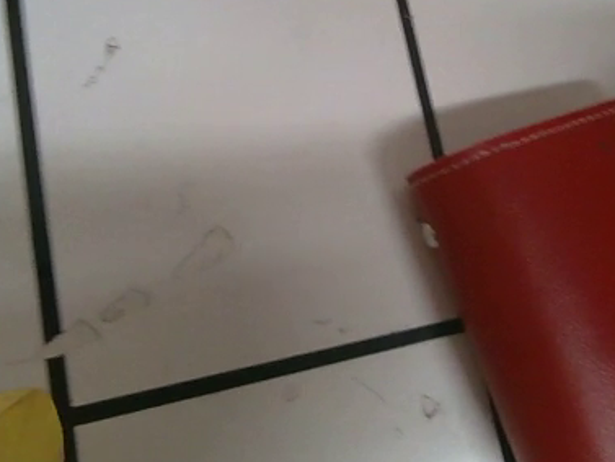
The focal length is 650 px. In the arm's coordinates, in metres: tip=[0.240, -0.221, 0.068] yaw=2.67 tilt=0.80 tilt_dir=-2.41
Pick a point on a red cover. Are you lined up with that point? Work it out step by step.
Red cover: at (553, 217)
Where the gripper would land if lowered straight down: (284, 403)
Error right in the picture ≈ 0.060 m
Error up in the picture ≈ 0.043 m
Picture right, in the arm's axes = (cos(yaw), sin(yaw)) = (cos(2.67), sin(2.67)) = (-0.891, 0.454)
Picture up, in the arm's axes = (-sin(yaw), cos(yaw)) = (-0.454, -0.891)
Move = error right × picture right + error up × picture up = 0.060 × (-0.891, 0.454) + 0.043 × (-0.454, -0.891) = (-0.073, -0.011) m
New position = tip + move = (0.240, -0.221) + (-0.073, -0.011) = (0.167, -0.232) m
Length of the move = √((-0.073)² + (-0.011)²) = 0.074 m
Lined up (within 0.02 m)? 0.074 ≥ 0.02, so no
